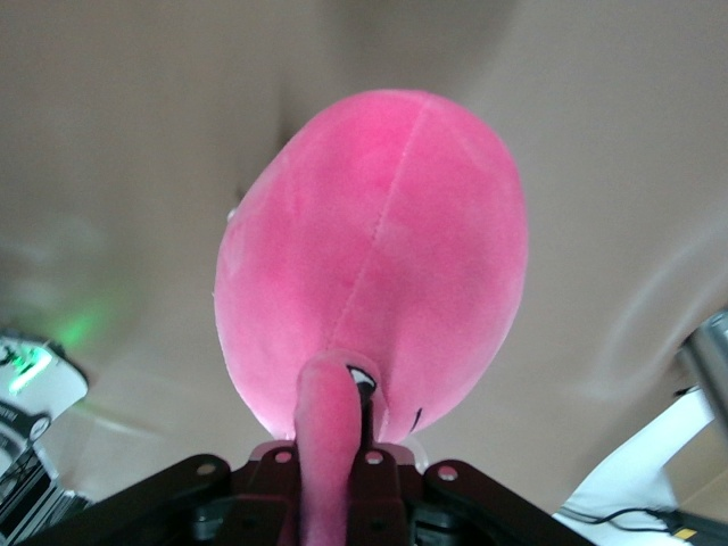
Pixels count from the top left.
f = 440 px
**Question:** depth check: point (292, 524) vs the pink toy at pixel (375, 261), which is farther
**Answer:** The pink toy at pixel (375, 261)

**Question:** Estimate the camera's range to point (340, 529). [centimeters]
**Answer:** 10.9 cm

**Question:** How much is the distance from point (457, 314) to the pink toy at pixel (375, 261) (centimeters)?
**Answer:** 3.9 cm

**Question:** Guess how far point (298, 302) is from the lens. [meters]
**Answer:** 0.161 m

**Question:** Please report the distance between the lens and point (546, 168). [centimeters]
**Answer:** 43.1 cm

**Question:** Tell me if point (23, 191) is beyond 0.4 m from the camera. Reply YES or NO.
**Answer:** YES

